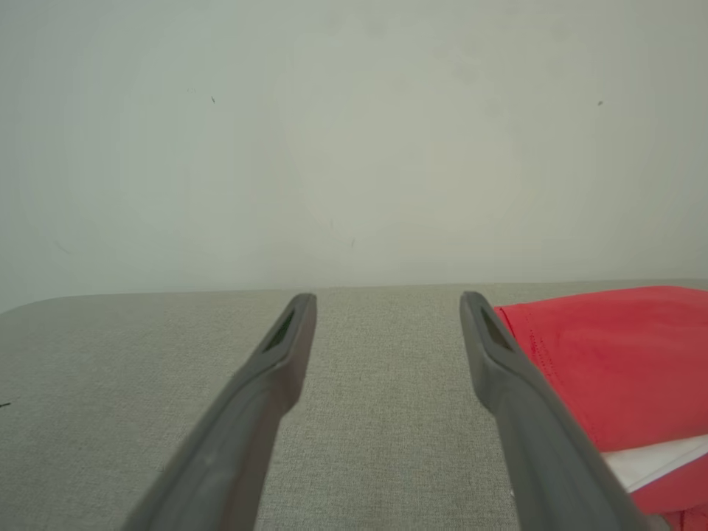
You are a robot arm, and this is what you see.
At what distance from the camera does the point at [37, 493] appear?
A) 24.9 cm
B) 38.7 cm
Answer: A)
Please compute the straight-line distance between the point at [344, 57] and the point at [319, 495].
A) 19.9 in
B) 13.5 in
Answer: A)
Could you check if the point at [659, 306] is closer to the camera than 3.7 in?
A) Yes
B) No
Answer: B)
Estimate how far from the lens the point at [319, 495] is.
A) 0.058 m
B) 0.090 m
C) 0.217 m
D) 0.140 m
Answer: C)
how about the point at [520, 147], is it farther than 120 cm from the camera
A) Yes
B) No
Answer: B)
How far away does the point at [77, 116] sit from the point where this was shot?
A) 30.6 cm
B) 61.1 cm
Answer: B)
